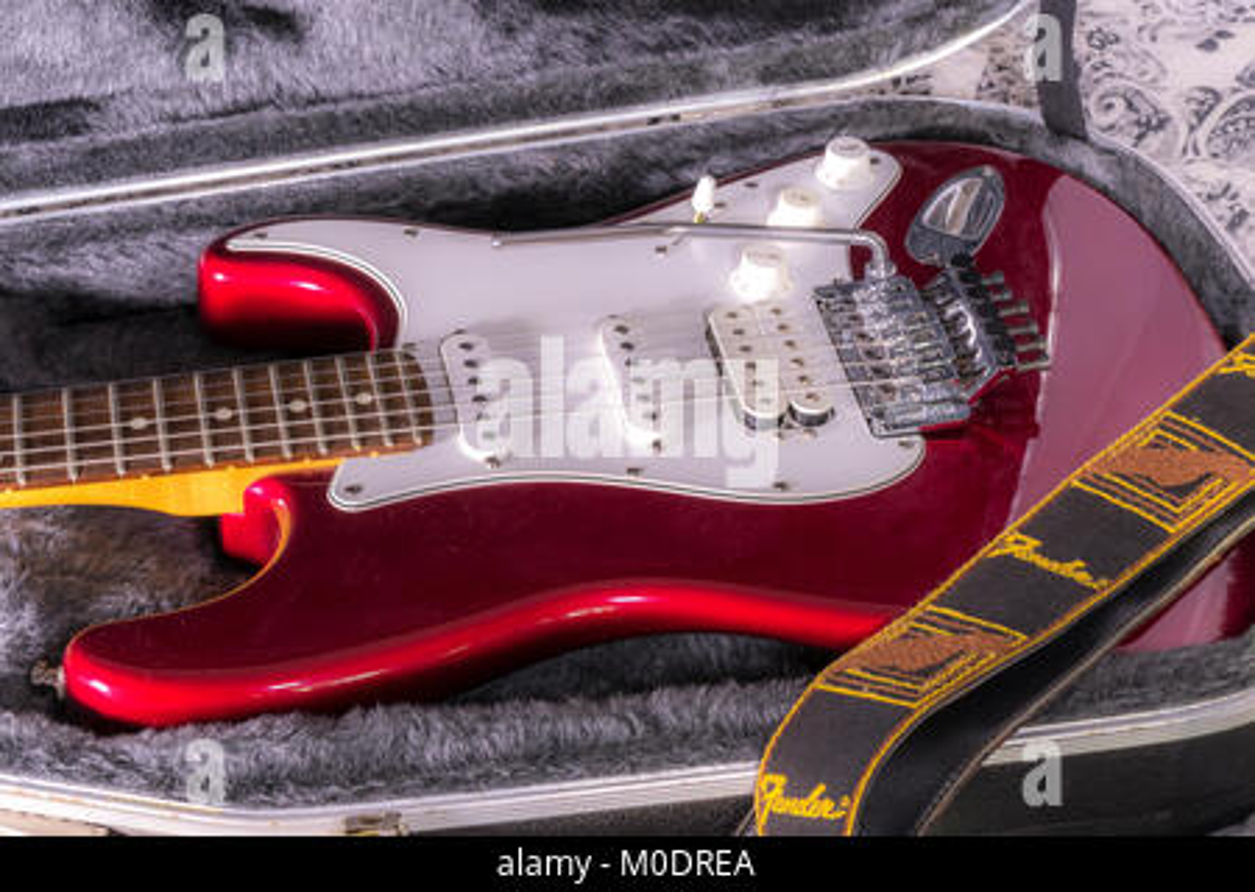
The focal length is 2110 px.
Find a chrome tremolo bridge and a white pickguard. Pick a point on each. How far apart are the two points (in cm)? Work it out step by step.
Chrome tremolo bridge: at (927, 344), depth: about 76.6 cm
White pickguard: at (575, 313), depth: about 78.3 cm
Offset in the image plane: about 12.9 cm
Depth offset = 78.3 - 76.6 = 1.7 cm
Distance = sqrt(offset in the image plane^2 + depth offset^2) = sqrt(12.9^2 + 1.7^2) = 13.0 cm
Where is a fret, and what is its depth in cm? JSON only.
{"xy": [221, 416], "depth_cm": 72.9}
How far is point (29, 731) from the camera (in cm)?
68.7
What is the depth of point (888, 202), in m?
0.828
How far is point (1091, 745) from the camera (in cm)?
71.4
